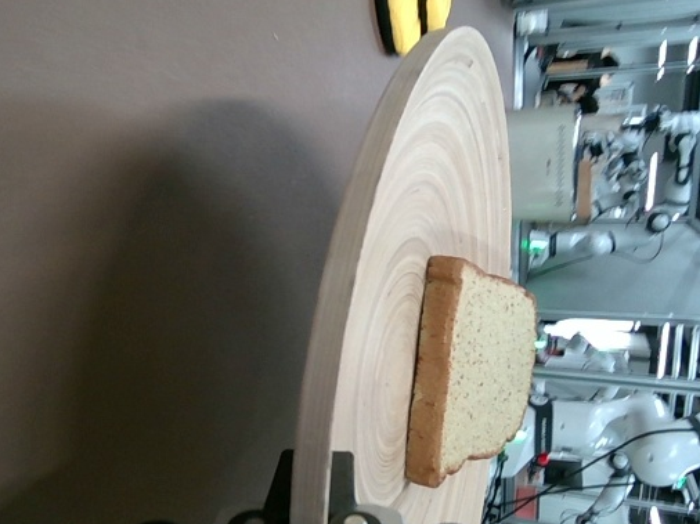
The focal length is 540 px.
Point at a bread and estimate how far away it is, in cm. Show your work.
Position in the image: (473, 373)
Edges: (463, 463), (485, 272)
Span in the image = sqrt((485 - 463)^2 + (463 - 272)^2) = 192 px
Real span ≈ 9.3 cm
Distance = focal length * real span / span in the image = 540 * 9.3 / 192 = 26.2 cm
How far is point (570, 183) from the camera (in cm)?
111.6
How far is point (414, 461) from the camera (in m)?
0.23
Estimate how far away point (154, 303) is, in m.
0.20
